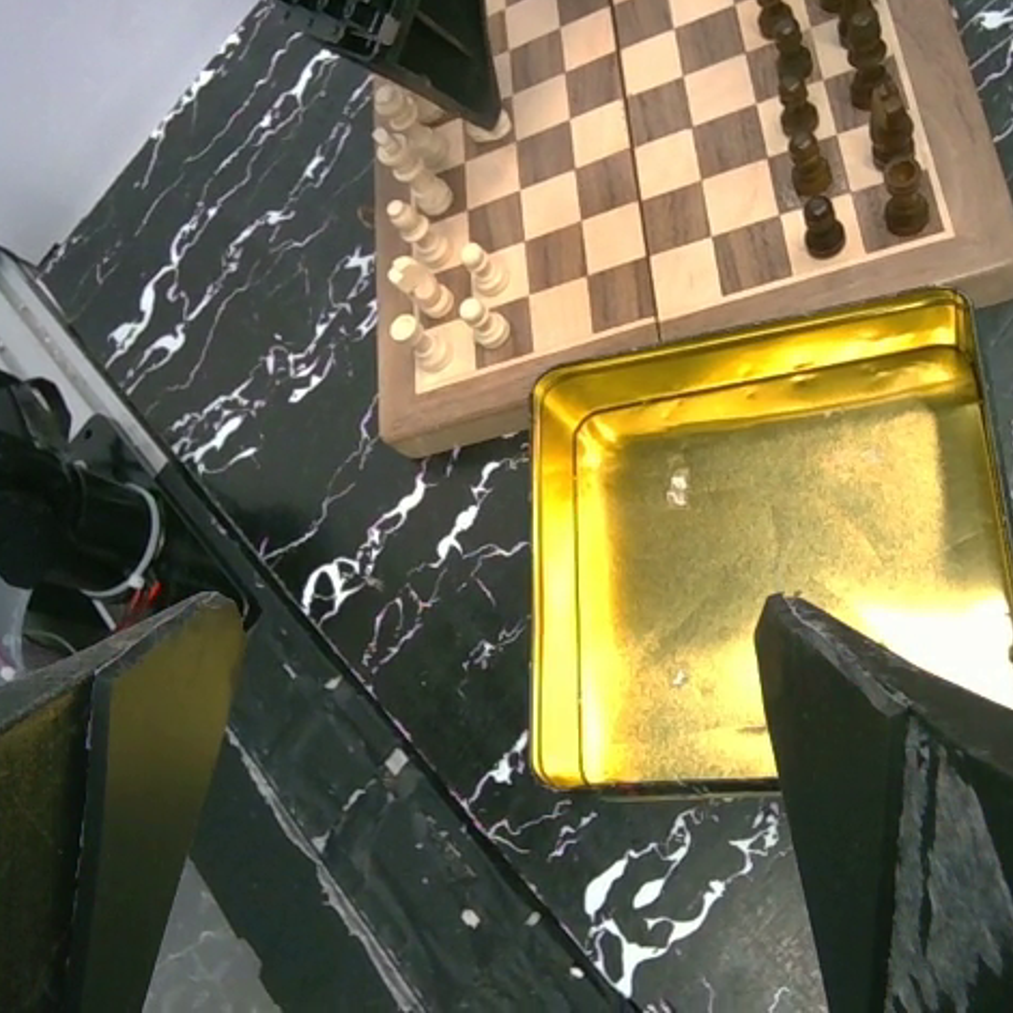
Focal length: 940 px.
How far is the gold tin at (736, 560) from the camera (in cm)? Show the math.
Actual span ~ 17.8 cm
Opposite edges: (537, 600), (1005, 508)
Apparent span = sqrt((1005 - 537)**2 + (600 - 508)**2) = 477 px
Depth = focal length * actual span / apparent span = 940 * 17.8 / 477 = 35.1 cm
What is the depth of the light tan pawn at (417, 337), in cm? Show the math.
Actual span ~ 3.3 cm
Opposite edges: (398, 315), (443, 367)
Apparent span = sqrt((443 - 398)**2 + (367 - 315)**2) = 69 px
Depth = focal length * actual span / apparent span = 940 * 3.3 / 69 = 45.0 cm
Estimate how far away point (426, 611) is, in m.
0.438
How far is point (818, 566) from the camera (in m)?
0.365
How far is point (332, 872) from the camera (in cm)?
41.9
